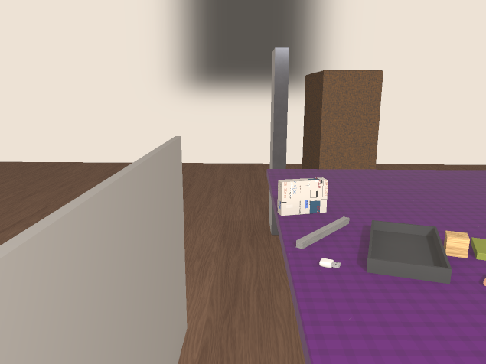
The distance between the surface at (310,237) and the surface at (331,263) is 4.2 inches.
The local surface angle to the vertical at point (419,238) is 88°.
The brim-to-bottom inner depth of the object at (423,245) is 0.7 inches.
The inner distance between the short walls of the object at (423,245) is 7.5 inches.
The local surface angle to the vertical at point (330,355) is 90°.
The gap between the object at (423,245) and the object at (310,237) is 2.1 inches.
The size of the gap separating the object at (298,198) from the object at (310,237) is 2.9 inches.
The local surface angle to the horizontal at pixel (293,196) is 90°.
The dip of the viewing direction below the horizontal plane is 13°.
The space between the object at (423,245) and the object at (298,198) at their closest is 5.5 inches.
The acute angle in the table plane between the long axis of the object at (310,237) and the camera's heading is 40°.
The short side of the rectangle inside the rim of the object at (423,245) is 4.3 inches.
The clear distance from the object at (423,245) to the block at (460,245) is 0.3 inches.
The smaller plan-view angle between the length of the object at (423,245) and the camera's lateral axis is 71°.
